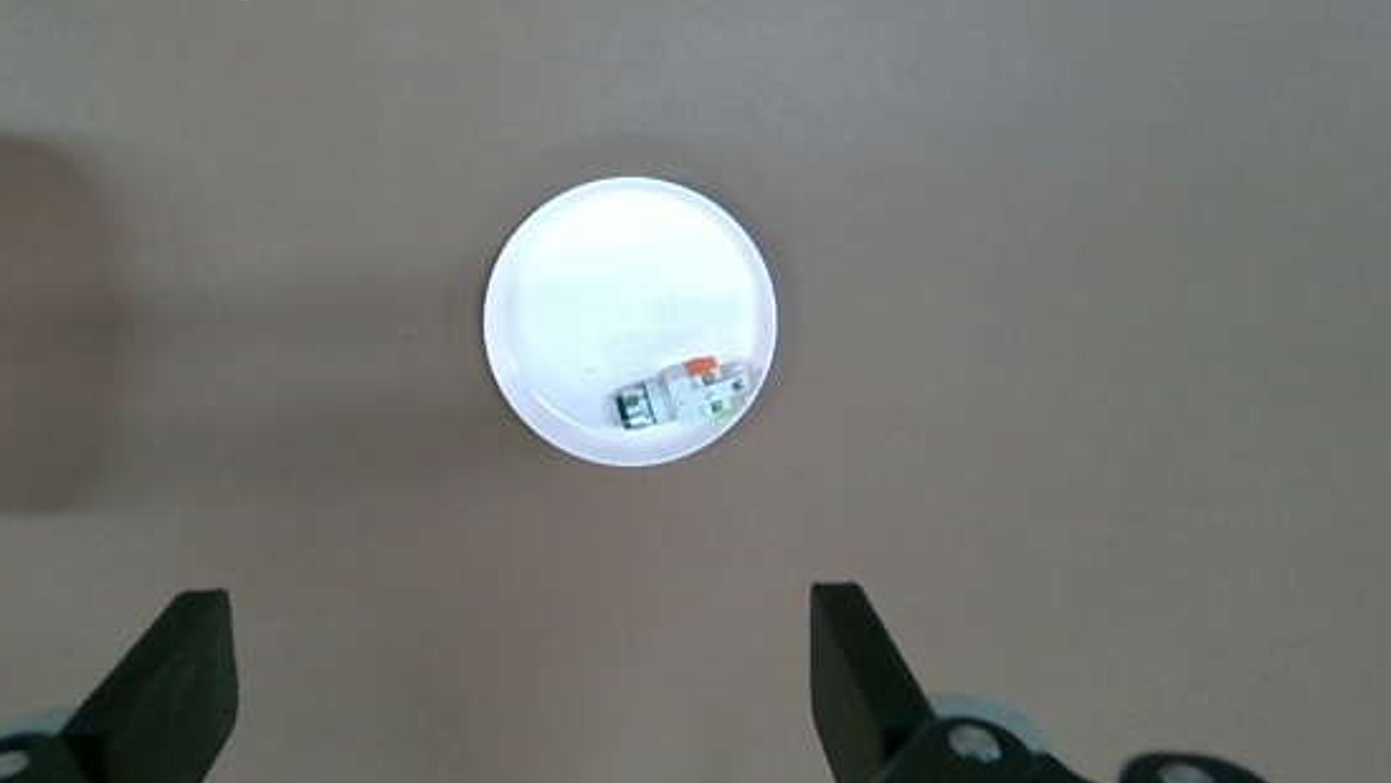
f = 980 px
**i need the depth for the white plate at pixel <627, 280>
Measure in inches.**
Roughly 24.8 inches from the viewpoint.

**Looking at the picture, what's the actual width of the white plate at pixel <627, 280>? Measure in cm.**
Best guess: 18.3 centimetres.

